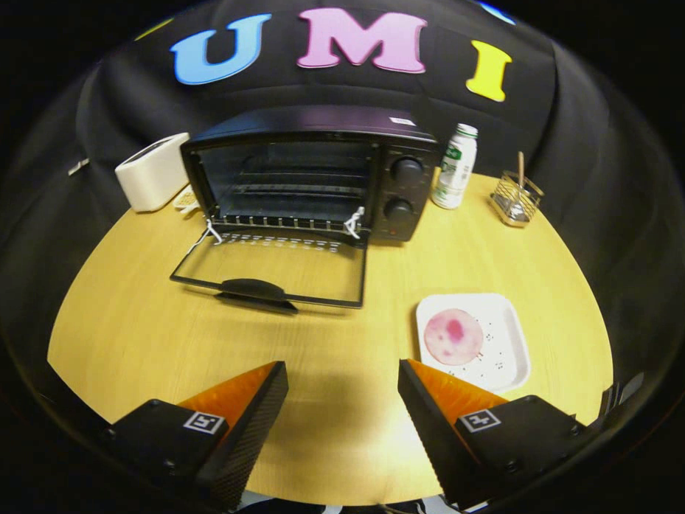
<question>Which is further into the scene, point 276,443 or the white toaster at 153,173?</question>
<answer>white toaster at 153,173</answer>
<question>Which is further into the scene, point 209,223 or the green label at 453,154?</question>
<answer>green label at 453,154</answer>
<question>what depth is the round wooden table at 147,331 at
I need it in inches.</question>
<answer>10.5</answer>
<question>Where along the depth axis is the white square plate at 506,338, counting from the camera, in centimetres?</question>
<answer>26.5</answer>
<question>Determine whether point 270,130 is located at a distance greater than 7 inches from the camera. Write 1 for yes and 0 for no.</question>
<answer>1</answer>
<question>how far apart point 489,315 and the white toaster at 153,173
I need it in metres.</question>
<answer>0.725</answer>
